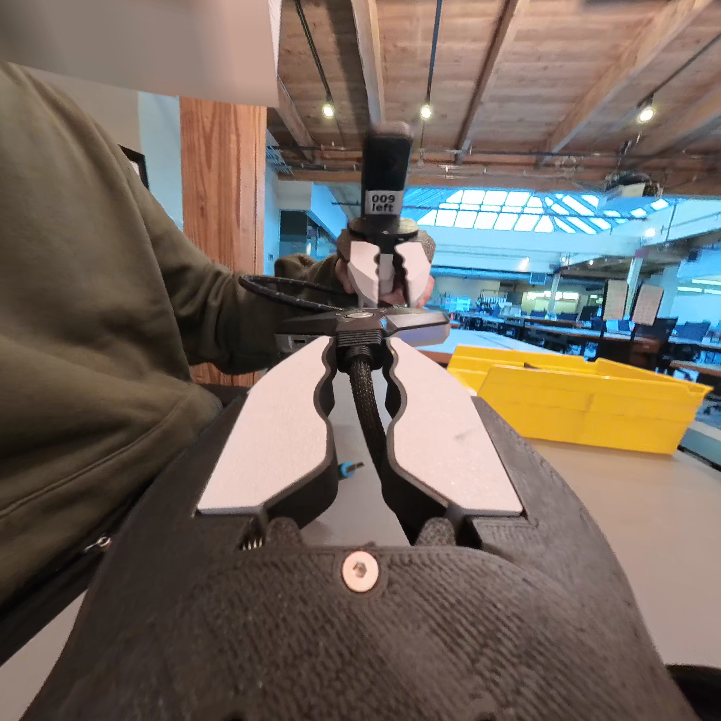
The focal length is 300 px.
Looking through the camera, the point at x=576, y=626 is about 4.4 centimetres away.
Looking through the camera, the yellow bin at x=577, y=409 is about 41.3 centimetres away.
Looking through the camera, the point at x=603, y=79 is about 322.8 centimetres away.
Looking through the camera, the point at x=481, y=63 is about 321.5 centimetres away.
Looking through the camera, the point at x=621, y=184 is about 435.9 centimetres away.
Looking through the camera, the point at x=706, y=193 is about 445.1 centimetres away.
